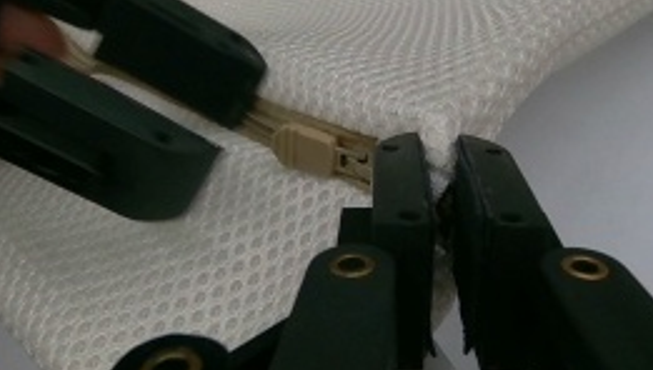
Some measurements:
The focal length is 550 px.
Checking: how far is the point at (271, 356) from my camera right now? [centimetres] I'd estimate 6.5cm.
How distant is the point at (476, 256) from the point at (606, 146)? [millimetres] About 140mm apart.
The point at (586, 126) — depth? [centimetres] The depth is 19.5cm.
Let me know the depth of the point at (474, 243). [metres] It's 0.079m away.
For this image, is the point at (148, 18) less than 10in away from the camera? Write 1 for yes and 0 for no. 1
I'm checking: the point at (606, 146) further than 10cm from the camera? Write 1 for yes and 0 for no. 1
